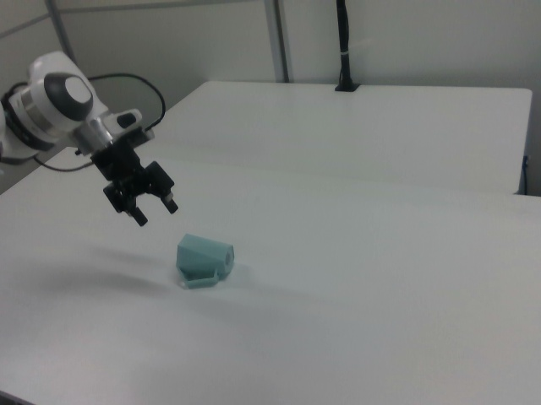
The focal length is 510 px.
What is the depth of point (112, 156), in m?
0.940
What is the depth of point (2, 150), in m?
0.811
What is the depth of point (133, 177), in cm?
97.2
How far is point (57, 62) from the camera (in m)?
0.883
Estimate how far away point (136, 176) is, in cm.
96.9
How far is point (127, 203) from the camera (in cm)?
101.7
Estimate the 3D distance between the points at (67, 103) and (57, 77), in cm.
5.1
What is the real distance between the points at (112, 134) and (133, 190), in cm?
11.8
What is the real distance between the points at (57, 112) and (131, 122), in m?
0.156
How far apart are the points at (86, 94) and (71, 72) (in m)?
0.066
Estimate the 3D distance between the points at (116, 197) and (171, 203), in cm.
12.7
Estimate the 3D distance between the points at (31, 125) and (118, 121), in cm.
16.0
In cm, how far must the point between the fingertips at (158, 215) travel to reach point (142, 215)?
4.4
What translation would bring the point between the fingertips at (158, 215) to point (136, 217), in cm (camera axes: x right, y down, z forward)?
-4.6, 0.4, 1.0
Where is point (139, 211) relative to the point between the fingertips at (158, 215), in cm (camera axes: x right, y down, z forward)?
-4.4, -0.8, 1.9
